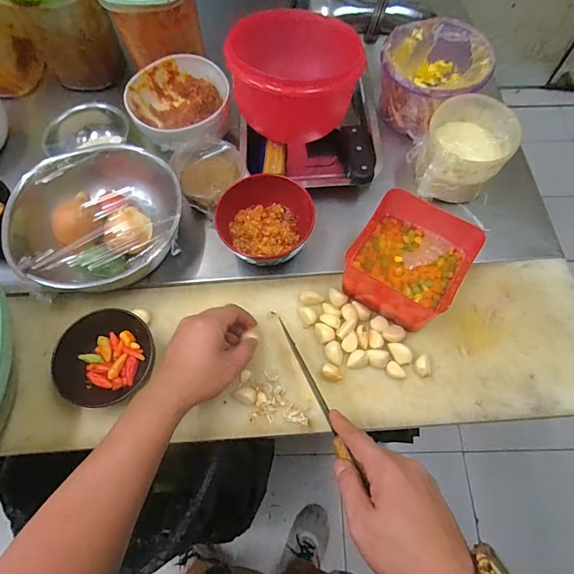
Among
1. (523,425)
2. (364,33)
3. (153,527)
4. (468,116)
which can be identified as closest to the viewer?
(468,116)

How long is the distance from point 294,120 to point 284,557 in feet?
3.801

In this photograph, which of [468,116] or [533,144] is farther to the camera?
[533,144]

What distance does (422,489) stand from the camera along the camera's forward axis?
1.047ft

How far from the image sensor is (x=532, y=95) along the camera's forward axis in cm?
183.1

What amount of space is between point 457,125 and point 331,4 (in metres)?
0.362

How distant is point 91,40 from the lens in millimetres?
604

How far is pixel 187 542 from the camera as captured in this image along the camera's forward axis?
27.80 inches

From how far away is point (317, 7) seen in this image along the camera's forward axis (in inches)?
28.84

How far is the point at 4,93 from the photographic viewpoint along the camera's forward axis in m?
0.652

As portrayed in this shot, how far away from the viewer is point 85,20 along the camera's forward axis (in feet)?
1.901

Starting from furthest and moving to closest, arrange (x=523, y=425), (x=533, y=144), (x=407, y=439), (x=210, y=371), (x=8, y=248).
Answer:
(x=533, y=144), (x=523, y=425), (x=407, y=439), (x=8, y=248), (x=210, y=371)

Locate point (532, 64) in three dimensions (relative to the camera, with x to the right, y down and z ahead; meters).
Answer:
(1.074, -0.971, 1.737)

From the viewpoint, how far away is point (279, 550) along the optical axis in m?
1.144

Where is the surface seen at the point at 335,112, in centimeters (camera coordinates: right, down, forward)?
(6.7, -24.1, 54.9)

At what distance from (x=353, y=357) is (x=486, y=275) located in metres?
0.218

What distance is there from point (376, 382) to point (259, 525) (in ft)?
3.055

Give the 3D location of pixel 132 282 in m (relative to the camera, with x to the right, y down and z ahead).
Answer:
(-0.205, -0.006, 0.529)

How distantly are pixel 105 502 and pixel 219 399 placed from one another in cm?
17.1

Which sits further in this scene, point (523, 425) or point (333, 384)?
point (523, 425)

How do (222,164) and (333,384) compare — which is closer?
(333,384)

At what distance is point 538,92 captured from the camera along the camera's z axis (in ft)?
5.980

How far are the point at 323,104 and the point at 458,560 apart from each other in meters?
0.507
